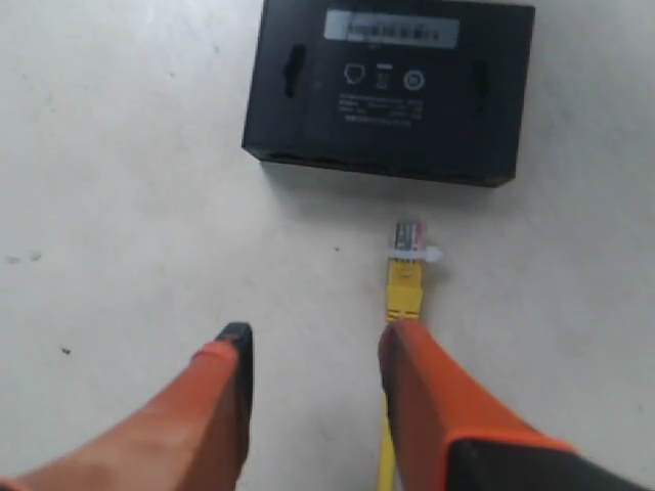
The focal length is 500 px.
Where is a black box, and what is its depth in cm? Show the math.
Pixel: (396, 87)
Opposite edges: (255, 68), (523, 98)
Span in the image = √((523 − 255)² + (98 − 68)²) = 270 px
Real span ≈ 8.1 cm
Distance from the camera = focal length × real span ÷ span in the image = 500 × 8.1 ÷ 270 = 15.0 cm
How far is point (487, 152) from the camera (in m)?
0.148
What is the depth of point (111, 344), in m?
0.180
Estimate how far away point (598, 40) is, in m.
0.171
